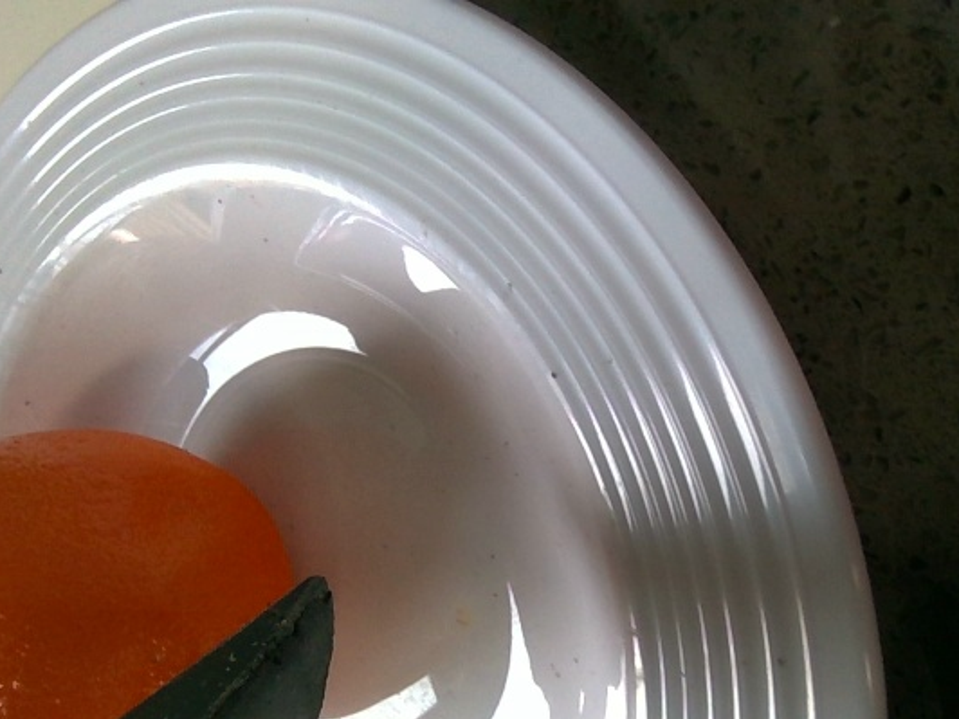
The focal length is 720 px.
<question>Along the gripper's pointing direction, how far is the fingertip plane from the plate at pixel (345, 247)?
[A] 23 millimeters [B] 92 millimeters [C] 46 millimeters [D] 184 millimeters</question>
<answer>[C]</answer>
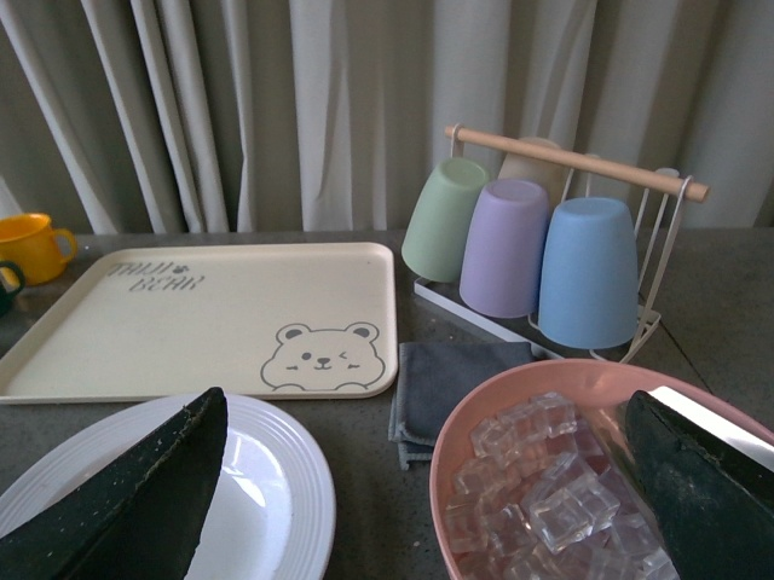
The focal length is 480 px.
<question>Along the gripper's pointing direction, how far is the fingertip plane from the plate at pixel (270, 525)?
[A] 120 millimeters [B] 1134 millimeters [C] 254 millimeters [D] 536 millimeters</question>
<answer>[A]</answer>
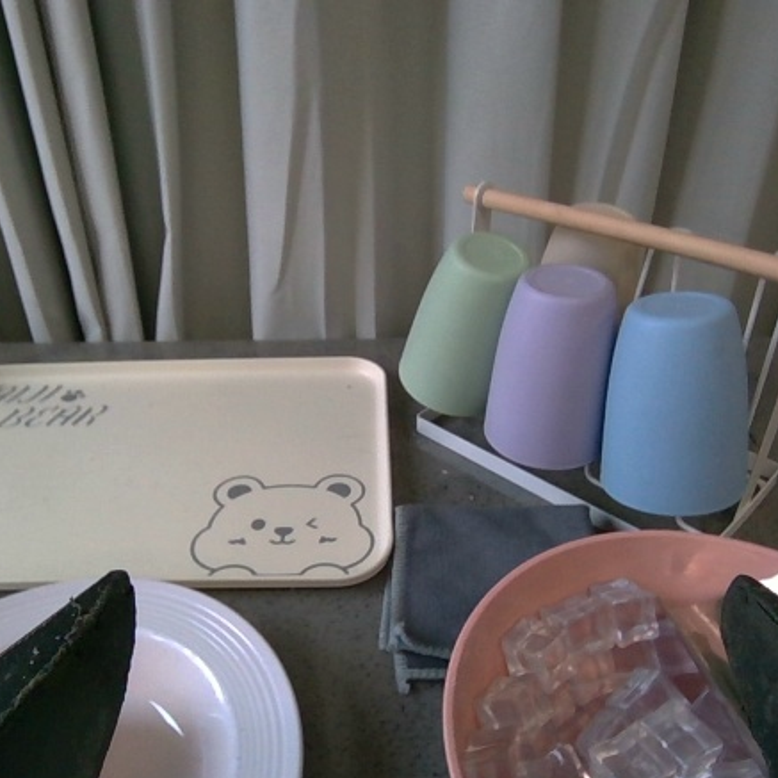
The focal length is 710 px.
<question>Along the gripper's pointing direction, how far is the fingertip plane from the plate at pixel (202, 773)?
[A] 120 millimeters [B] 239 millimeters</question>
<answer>[A]</answer>
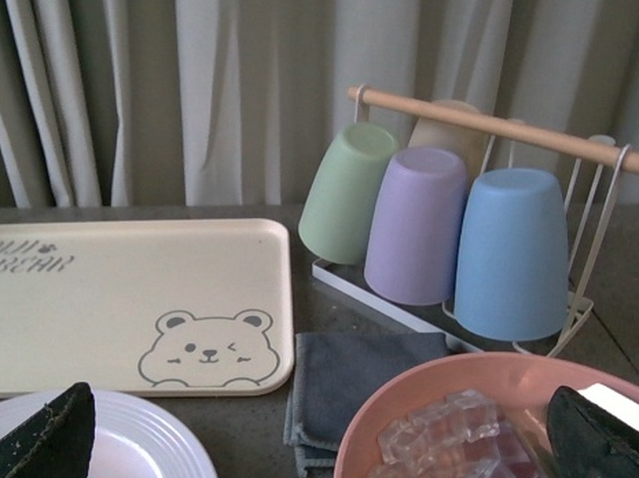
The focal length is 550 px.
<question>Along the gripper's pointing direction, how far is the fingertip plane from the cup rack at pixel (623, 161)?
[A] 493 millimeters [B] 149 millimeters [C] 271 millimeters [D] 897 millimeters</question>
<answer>[C]</answer>
